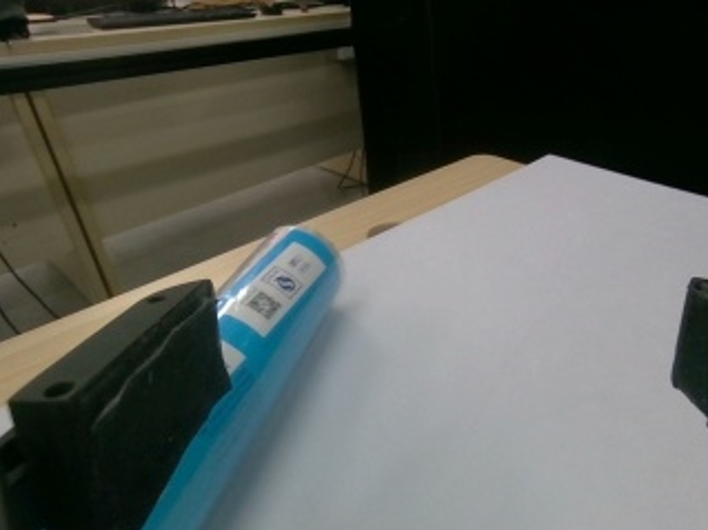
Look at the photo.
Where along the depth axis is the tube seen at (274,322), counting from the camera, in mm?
Roughly 249 millimeters
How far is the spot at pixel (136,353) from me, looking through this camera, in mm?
Roughly 70 millimeters
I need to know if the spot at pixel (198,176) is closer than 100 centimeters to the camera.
No
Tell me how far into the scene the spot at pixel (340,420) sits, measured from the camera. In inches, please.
Roughly 10.0 inches
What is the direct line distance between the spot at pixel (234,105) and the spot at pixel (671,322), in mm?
Roughly 1472 millimeters
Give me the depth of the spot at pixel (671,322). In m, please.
Roughly 0.298 meters
